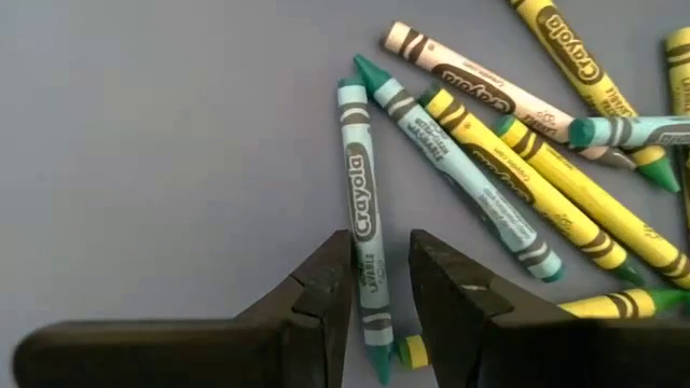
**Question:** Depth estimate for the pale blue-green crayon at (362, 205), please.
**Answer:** It's roughly 4.1 inches from the lens.

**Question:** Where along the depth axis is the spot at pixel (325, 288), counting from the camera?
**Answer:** Approximately 2.7 inches.

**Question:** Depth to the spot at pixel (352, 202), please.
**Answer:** 4.2 inches or so.

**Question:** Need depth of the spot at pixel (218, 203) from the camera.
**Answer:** Roughly 4.2 inches from the viewpoint.

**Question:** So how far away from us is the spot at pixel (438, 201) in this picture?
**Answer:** Depth: 4.4 inches.

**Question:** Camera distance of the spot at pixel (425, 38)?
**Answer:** Close to 4.2 inches.

